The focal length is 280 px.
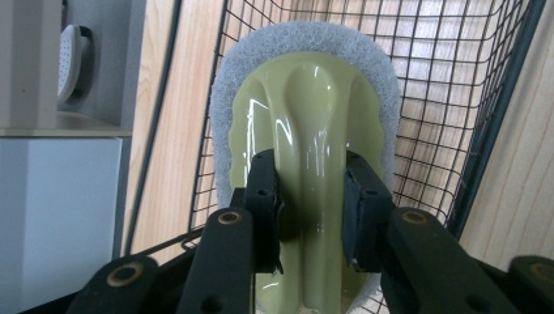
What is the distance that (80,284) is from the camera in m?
1.18

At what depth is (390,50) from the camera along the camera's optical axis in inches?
7.71

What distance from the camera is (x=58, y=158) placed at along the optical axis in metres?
1.07

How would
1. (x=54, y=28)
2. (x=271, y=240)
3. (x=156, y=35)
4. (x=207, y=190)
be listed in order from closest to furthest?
(x=271, y=240)
(x=207, y=190)
(x=156, y=35)
(x=54, y=28)

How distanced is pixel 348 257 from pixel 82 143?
1.33 metres

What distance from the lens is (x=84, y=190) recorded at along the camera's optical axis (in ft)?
3.78

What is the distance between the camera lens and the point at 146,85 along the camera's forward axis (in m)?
0.33

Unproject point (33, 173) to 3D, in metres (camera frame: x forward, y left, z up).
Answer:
(1.005, 0.869, -0.060)

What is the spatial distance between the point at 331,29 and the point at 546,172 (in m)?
0.15

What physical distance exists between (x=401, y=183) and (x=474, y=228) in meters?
0.05

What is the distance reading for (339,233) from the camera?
0.09 m

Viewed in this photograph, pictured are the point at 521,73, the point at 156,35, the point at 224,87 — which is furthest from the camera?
the point at 156,35

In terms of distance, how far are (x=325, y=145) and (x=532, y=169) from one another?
15.1 centimetres

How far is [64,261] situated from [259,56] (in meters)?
1.40

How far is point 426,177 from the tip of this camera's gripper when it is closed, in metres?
0.12

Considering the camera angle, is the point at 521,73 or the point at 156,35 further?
the point at 156,35

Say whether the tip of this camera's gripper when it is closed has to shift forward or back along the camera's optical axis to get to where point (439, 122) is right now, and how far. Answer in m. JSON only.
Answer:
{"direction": "forward", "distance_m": 0.069}

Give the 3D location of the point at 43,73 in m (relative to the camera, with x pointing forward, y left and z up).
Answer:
(1.022, 0.845, 0.301)

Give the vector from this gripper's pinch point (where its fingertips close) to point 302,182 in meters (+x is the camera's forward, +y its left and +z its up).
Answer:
(-0.026, 0.003, -0.001)

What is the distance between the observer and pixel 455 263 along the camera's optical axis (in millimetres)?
55

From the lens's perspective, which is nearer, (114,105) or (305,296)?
(305,296)

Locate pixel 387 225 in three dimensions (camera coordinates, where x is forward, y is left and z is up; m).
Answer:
(0.074, -0.029, -0.018)

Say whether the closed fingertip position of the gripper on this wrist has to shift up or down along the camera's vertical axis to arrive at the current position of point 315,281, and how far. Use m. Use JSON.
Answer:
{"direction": "down", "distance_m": 0.032}

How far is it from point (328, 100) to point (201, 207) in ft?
0.80

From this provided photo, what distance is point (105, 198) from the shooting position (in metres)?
1.23

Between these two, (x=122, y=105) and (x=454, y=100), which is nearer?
(x=454, y=100)

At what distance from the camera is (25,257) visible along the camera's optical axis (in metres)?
1.02
